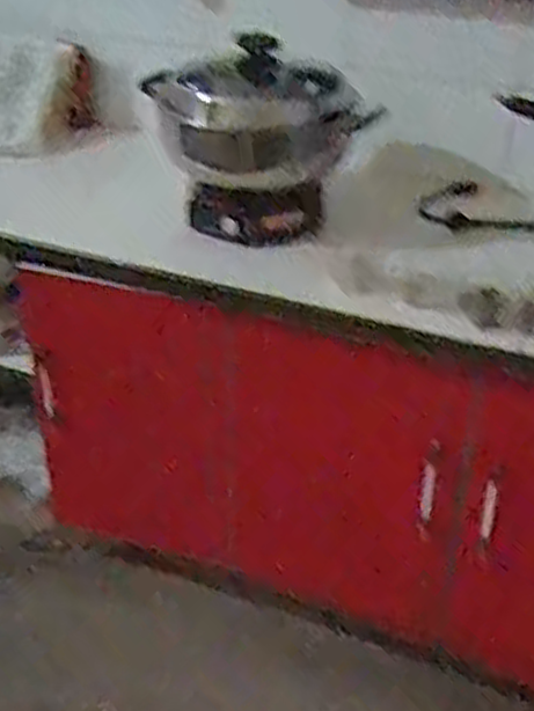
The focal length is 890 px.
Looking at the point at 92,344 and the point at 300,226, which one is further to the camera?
the point at 300,226

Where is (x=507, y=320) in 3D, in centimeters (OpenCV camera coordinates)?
(34.6, -5.2, 129.2)

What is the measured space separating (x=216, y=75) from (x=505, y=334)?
0.62 m

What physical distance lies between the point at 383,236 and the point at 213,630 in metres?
0.79

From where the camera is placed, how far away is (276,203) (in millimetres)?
1549

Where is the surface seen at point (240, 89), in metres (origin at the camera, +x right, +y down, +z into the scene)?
(-0.044, -0.439, 1.452)

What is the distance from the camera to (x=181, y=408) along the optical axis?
4.170 ft

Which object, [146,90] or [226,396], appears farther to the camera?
[146,90]

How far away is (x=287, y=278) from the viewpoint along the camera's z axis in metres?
1.62

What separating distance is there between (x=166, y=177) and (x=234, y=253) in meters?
0.20

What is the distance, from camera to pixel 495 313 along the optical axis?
1.30m

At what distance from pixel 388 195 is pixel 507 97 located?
257 millimetres

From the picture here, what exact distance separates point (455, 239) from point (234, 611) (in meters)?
0.82

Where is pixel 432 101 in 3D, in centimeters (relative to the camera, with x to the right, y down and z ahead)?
(28.9, -44.4, 154.2)

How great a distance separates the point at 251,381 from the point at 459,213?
1.812 ft

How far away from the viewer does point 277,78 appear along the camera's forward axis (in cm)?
145.1

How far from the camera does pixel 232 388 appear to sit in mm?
1269

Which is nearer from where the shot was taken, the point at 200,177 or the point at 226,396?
the point at 226,396

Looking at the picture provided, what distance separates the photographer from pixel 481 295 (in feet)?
4.30

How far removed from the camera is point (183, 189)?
153.1cm

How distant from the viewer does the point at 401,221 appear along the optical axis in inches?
62.32
